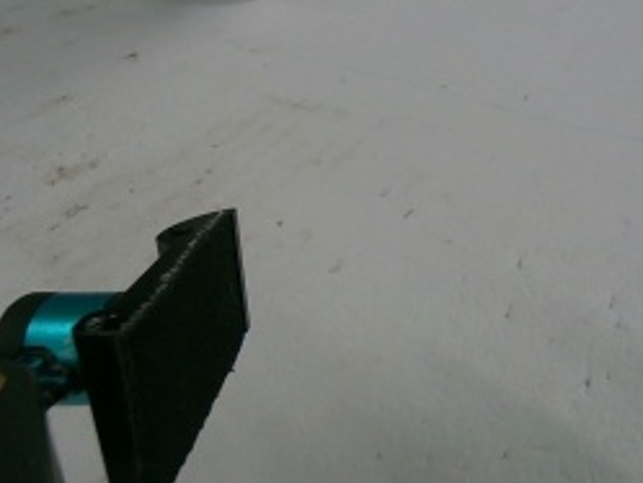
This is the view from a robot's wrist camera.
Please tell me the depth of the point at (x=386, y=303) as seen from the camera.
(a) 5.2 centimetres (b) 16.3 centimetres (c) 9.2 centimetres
(b)
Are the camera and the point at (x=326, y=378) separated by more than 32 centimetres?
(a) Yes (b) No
(b)
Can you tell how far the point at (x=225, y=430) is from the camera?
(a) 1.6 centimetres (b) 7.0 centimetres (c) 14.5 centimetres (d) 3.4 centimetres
(c)
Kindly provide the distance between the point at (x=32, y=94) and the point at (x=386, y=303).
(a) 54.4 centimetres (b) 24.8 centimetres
(b)
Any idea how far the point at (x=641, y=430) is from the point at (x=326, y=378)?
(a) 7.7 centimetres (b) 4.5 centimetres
(a)
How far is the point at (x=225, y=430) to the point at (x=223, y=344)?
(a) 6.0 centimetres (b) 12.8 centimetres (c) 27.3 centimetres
(a)
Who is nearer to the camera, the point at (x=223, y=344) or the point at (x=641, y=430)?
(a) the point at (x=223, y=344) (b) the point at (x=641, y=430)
(a)
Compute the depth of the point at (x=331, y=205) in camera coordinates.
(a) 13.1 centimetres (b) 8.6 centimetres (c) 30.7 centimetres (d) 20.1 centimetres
(d)
